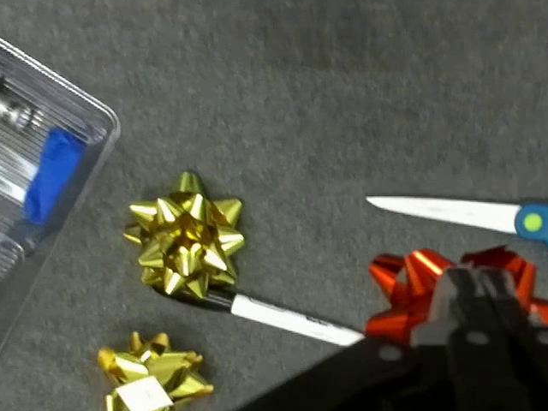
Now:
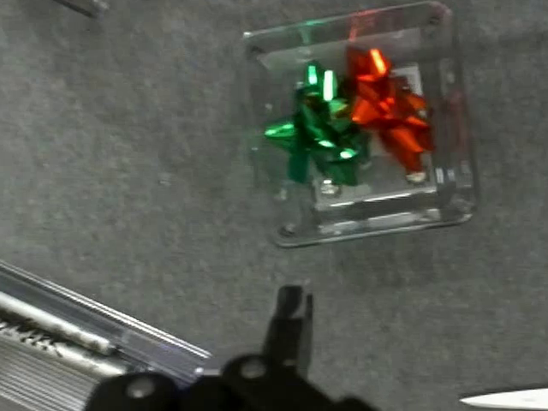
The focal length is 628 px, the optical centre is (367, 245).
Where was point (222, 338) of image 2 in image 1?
[122, 92]
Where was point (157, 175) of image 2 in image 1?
out of view
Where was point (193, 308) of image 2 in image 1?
[93, 52]
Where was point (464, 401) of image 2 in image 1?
[370, 200]
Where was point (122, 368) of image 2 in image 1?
[4, 104]
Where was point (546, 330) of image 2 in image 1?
[467, 141]
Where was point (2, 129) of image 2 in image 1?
out of view
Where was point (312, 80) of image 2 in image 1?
out of view
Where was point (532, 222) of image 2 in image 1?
[476, 20]
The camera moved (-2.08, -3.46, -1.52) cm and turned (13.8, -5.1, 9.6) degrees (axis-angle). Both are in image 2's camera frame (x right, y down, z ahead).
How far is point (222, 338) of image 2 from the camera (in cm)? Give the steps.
In image 1: (122, 92)
Lens distortion: small
With the camera's turn undone = (122, 92) rotated by (-13.8, 5.1, -9.6) degrees = (180, 284)
Shift in y = 284 - 338 = -54 px
Pixels from centre = 284 - 245 = 39 px
Depth = (focal length * move down - pixels from centre * move ahead) / shift = (628 * (-3.46) - 39 * (-1.52)) / (-54) = (-2172.88 - (-59.28)) / (-54) = -2113.6 / (-54) = 39.1 cm
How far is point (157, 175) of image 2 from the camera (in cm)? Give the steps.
In image 1: out of view, so can't triangulate
Estimated depth ≈ 37.4 cm
